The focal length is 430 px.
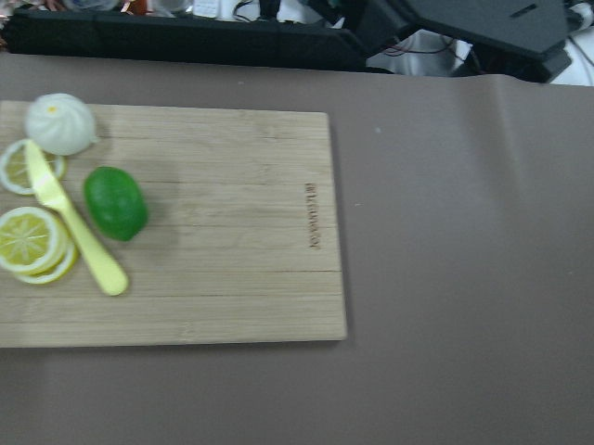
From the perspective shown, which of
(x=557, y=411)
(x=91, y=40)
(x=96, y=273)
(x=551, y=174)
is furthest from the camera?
(x=551, y=174)

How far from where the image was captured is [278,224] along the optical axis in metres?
0.43

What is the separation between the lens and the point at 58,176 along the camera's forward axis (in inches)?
16.31

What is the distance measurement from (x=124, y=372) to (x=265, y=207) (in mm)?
199

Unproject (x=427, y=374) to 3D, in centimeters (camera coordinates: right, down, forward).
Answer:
(12.4, 14.3, 41.2)

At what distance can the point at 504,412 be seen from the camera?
1.344ft

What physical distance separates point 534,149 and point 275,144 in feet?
0.99

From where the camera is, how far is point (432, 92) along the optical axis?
51.0 centimetres

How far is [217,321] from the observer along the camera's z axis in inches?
15.58

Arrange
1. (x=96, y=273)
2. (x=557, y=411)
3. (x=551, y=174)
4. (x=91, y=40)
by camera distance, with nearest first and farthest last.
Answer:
(x=96, y=273) < (x=557, y=411) < (x=91, y=40) < (x=551, y=174)

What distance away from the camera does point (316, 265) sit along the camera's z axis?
16.64 inches

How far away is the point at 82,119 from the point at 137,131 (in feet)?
0.18

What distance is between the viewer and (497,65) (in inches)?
22.49

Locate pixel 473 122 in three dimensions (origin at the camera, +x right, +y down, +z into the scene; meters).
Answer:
(0.205, -0.119, 0.502)

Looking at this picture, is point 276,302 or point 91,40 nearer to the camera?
point 276,302

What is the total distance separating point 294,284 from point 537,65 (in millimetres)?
420

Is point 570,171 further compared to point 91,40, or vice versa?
point 570,171

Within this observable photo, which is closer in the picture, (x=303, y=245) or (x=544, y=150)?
(x=303, y=245)

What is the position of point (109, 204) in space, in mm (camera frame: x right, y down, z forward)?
(-161, -18, 372)

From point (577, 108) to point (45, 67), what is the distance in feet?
2.03

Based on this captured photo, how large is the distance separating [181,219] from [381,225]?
204mm

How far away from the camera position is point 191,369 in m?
0.39

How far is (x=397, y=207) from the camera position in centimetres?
46.0
